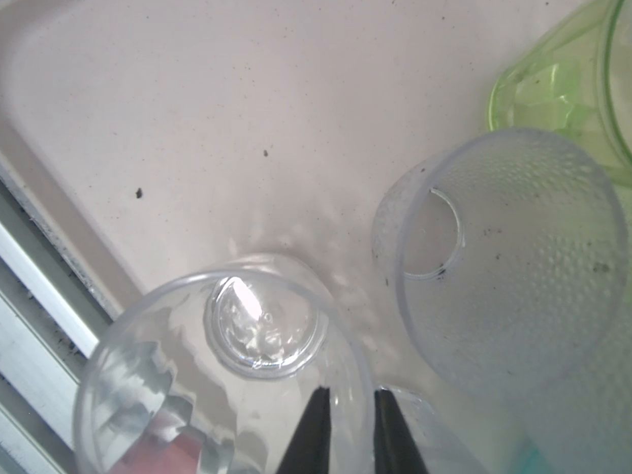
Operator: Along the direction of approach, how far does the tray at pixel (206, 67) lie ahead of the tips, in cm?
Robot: Something like 10.0 cm.
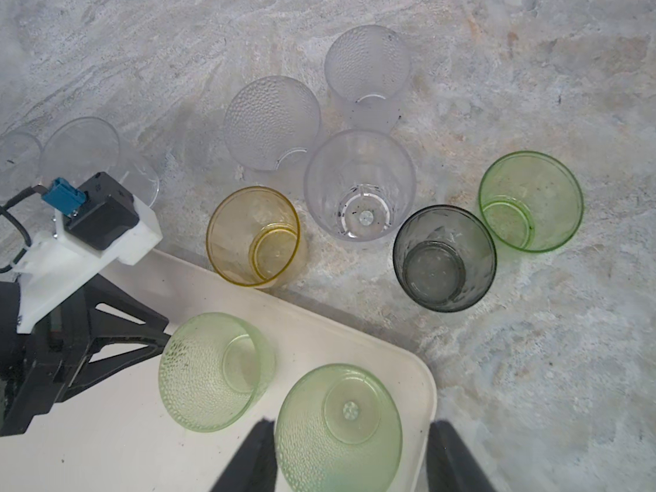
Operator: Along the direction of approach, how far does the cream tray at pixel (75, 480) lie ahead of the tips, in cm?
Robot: Something like 14.7 cm.
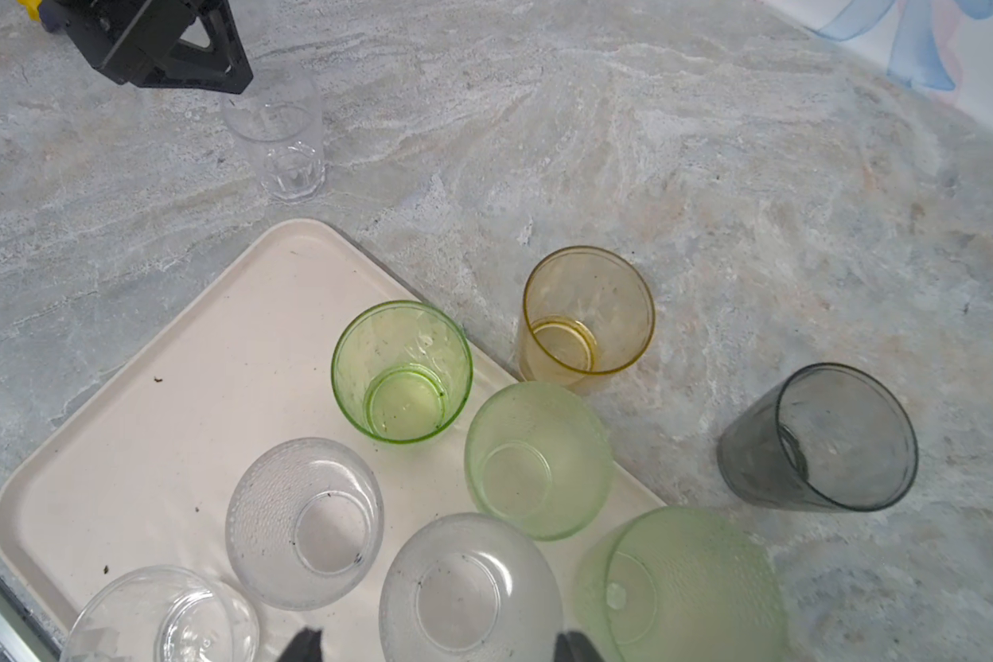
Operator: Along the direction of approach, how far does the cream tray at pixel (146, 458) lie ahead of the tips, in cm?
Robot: Something like 21.2 cm.
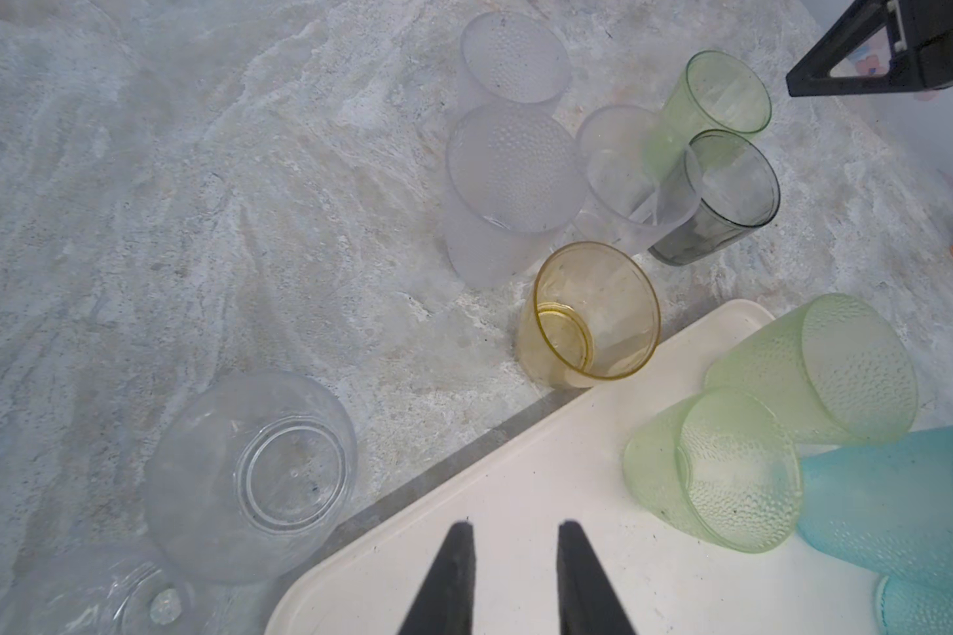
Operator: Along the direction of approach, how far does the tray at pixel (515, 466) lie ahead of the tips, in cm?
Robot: Something like 13.6 cm.
